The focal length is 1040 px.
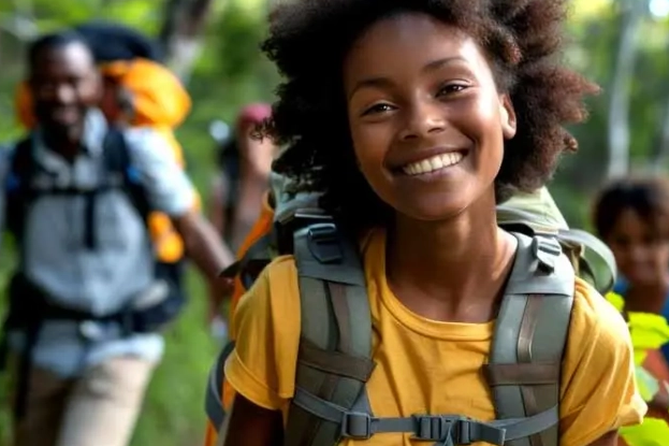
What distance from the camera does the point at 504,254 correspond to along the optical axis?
2099mm

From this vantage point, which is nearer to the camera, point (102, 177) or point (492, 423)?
point (492, 423)

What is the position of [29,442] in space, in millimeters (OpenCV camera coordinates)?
(-1264, 909, 4335)

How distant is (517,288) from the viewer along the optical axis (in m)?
1.98

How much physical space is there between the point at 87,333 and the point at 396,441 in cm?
250

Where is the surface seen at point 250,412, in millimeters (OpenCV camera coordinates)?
(-165, 373, 2049)

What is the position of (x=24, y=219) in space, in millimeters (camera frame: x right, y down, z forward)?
(-1264, -13, 4267)

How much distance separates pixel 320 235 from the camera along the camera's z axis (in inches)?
82.0

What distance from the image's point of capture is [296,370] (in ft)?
6.43

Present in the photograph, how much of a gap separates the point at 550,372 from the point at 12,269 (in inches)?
202

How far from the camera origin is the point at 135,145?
4.23 metres

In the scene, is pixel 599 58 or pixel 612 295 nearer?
pixel 612 295

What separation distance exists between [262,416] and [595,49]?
30.4 ft

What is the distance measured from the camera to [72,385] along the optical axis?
425cm

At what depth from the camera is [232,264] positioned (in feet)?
8.10

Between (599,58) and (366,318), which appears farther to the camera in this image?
(599,58)

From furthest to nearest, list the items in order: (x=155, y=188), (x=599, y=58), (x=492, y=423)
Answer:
1. (x=599, y=58)
2. (x=155, y=188)
3. (x=492, y=423)

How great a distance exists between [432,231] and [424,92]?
0.95 ft

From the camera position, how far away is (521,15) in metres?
2.13

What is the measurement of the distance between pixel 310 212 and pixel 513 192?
0.46 m

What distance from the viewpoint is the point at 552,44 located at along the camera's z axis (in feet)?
7.17

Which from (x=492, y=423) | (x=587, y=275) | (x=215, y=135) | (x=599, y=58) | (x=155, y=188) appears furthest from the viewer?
(x=599, y=58)

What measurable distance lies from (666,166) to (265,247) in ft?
20.3
